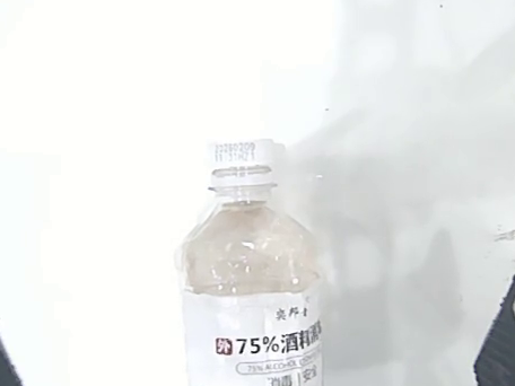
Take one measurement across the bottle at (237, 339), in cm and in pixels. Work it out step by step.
Real size ≈ 5.6 cm
Opposite edges: (185, 341), (319, 336)
Size in pixels = sqrt((319 - 185)^2 + (341 - 336)^2) = 134 px
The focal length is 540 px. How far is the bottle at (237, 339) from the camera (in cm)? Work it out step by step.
Depth = focal length * real size / size in pixels = 540 * 5.6 / 134 = 22.6 cm
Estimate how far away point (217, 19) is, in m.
0.261
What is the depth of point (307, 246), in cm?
23.0
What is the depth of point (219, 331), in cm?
21.7
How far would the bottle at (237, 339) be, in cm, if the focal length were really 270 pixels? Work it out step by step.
Depth = focal length * real size / size in pixels = 270 * 5.6 / 134 = 11.3 cm
